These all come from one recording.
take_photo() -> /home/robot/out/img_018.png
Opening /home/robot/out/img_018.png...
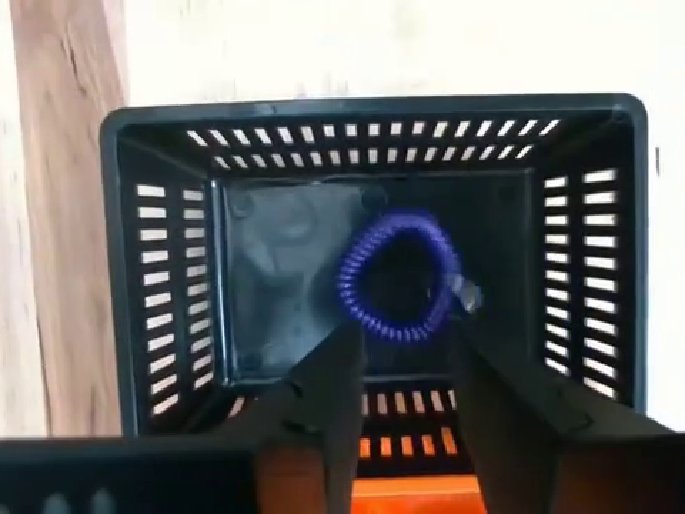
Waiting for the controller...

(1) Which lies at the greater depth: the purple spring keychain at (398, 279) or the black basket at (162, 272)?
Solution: the purple spring keychain
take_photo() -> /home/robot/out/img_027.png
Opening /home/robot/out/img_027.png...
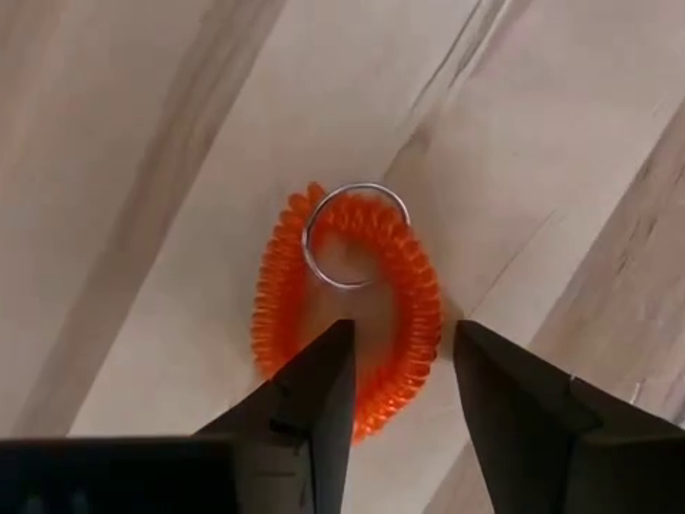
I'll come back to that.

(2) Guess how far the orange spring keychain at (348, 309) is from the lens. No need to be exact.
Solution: 4 inches
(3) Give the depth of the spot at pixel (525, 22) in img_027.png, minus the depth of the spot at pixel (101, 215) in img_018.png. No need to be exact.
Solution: -4 inches
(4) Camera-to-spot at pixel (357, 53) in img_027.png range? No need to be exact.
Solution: 4 inches
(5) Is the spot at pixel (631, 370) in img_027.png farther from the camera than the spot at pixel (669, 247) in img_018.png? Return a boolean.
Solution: false
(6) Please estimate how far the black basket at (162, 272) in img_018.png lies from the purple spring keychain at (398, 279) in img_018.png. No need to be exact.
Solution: 3 inches
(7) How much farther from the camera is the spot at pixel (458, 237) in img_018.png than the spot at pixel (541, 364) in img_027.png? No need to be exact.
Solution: 4 inches
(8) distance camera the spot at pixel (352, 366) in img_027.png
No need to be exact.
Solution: 4 inches
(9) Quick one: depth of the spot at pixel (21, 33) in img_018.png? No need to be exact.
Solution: 7 inches
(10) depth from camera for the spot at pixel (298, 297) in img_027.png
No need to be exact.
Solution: 4 inches
